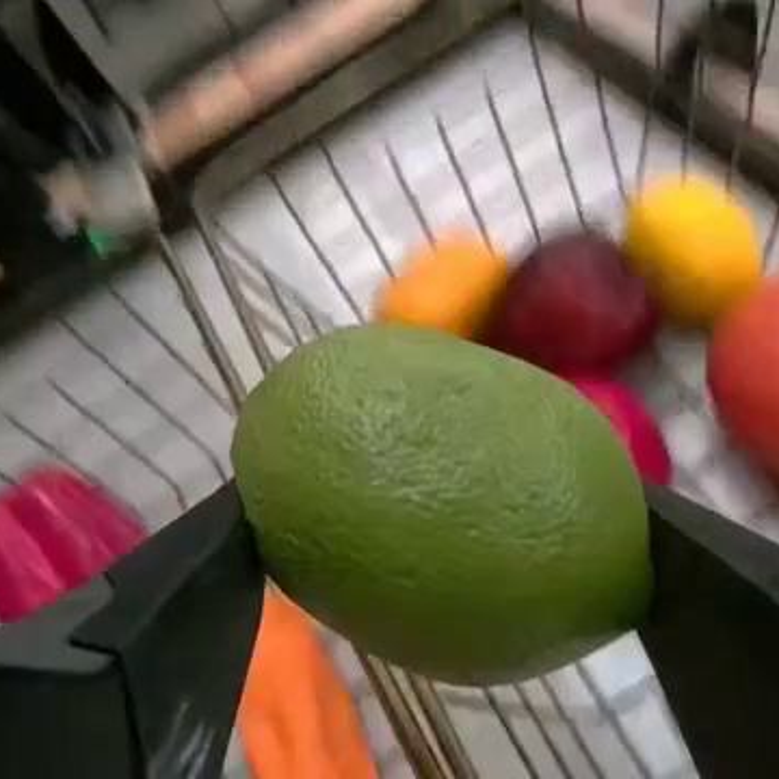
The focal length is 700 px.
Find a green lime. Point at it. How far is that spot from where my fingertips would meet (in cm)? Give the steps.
Where the fingertips would meet: pixel (441, 514), depth ≈ 10.9 cm
Green lime: pixel (446, 498), depth ≈ 8.4 cm
Forward = object depth - fingertip depth = 8.4 - 10.9 = -2.5 cm
Right of the fingertips ≈ -0.2 cm
Down from the fingertips ≈ -0.6 cm
Total distance = √(forward² + right² + down²) = √((-2.5)² + (-0.2)² + (-0.6)²) = 2.6 cm
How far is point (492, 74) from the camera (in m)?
0.484
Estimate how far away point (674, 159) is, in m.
0.382
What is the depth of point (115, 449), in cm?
42.1
